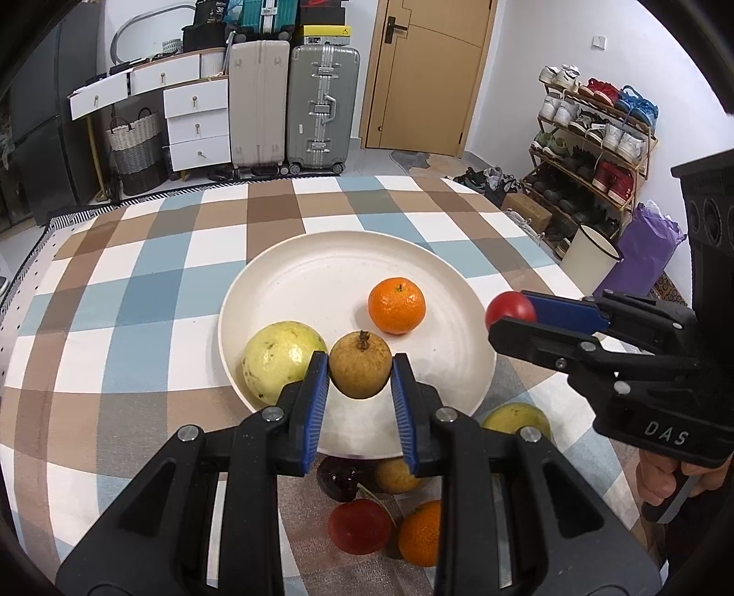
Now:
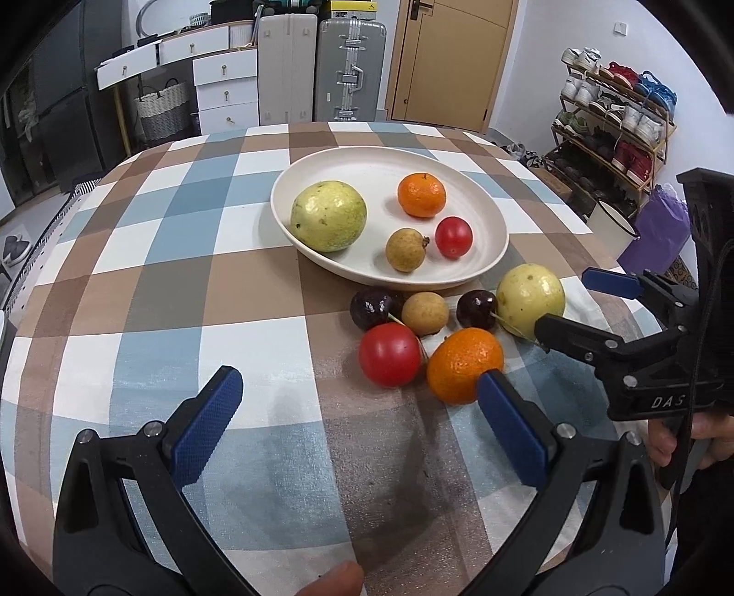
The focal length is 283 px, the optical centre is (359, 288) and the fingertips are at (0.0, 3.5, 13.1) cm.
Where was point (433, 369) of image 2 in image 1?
[404, 539]
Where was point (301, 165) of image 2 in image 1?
[257, 266]
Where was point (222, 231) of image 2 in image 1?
[174, 356]
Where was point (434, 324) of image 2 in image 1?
[408, 488]
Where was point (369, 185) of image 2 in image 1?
[337, 283]
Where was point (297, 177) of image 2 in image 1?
[252, 285]
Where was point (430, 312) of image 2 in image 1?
[404, 479]
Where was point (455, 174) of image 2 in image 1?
[435, 262]
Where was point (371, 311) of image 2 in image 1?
[340, 483]
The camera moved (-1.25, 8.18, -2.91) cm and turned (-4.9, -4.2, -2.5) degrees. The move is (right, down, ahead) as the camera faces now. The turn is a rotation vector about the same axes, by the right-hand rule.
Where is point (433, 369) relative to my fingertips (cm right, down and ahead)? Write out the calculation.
Match in image 1: (404, 539)
Lens distortion: too large to triangulate
Estimated depth ≈ 13.5 cm
Right of the camera ≈ 3.7 cm
Down from the camera ≈ 4.1 cm
Offset = (right, down, depth) − fingertips = (3.7, 4.1, 13.5) − (0.0, 3.5, 13.1) = (3.7, 0.6, 0.4) cm
Would the fingertips close on that exact spot? maybe
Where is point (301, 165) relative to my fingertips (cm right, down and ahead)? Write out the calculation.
Match in image 1: (257, 266)
Lens distortion: too large to triangulate
Estimated depth ≈ 25.8 cm
Right of the camera ≈ -5.8 cm
Down from the camera ≈ -12.1 cm
Offset = (right, down, depth) − fingertips = (-5.8, -12.1, 25.8) − (0.0, 3.5, 13.1) = (-5.8, -15.6, 12.7) cm
Would the fingertips close on that exact spot? no
